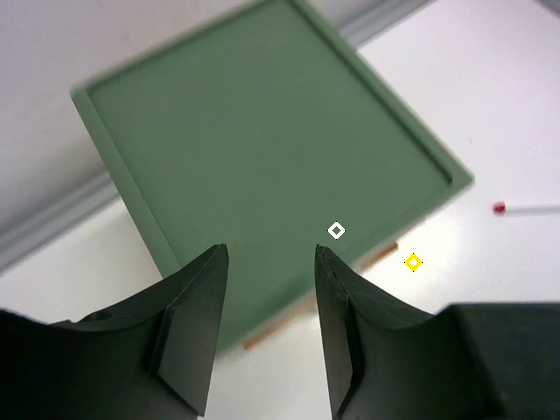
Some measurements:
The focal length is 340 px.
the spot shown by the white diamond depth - 195mm
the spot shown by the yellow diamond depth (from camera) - 405mm
